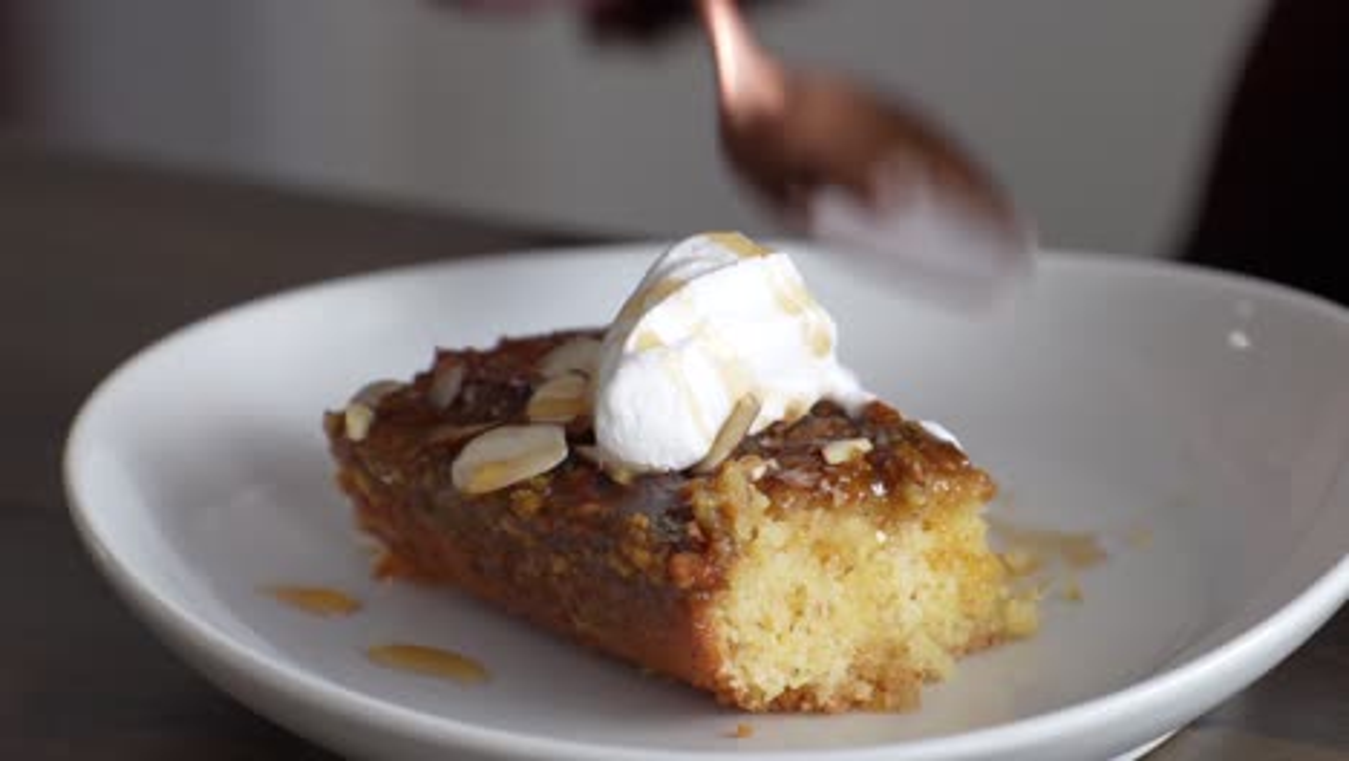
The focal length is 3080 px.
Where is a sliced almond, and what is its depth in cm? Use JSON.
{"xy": [508, 456], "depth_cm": 43.1}
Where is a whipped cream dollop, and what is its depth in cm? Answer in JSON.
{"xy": [713, 353], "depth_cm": 43.5}
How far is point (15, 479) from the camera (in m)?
0.51
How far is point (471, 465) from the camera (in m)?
0.43
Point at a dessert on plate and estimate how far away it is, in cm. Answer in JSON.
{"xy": [690, 494], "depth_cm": 41.5}
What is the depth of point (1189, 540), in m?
0.47
